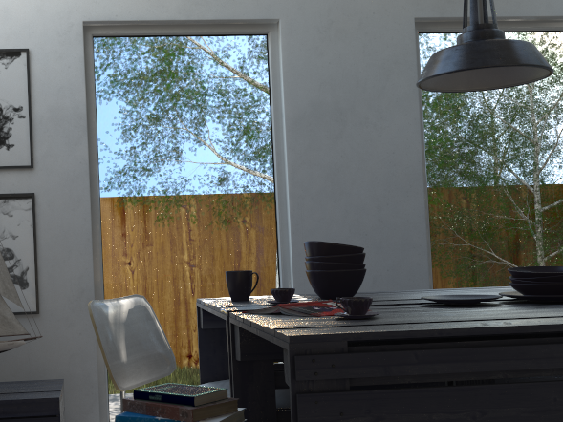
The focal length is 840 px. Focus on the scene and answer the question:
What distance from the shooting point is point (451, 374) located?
188 centimetres

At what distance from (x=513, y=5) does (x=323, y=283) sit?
226 centimetres

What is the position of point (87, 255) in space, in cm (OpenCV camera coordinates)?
(-94, 22, 395)

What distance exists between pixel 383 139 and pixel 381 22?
60 cm

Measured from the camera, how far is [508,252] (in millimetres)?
4512

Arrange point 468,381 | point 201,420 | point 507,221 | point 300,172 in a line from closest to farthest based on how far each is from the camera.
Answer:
point 201,420 → point 468,381 → point 300,172 → point 507,221

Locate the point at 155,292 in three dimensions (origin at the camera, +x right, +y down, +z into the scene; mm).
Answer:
(-632, 407, 4108)

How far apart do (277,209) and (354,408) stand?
248 cm

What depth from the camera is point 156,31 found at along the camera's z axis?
415 centimetres

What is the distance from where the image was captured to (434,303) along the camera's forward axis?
107 inches

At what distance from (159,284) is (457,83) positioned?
5.87 ft

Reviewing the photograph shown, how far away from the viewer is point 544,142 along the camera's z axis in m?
4.59

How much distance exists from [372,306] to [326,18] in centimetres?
210

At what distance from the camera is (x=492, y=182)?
178 inches

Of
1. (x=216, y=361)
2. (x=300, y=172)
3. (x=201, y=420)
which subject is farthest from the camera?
(x=300, y=172)

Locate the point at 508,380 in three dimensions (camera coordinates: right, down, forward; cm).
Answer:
(89, 68, 350)

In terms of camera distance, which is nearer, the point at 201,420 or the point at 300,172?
the point at 201,420

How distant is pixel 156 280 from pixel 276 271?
612 mm

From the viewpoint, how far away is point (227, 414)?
6.85 ft

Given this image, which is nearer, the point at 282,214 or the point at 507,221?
the point at 282,214

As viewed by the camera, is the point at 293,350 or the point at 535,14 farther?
the point at 535,14

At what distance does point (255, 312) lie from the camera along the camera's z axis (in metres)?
2.45

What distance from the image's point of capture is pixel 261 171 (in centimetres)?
426
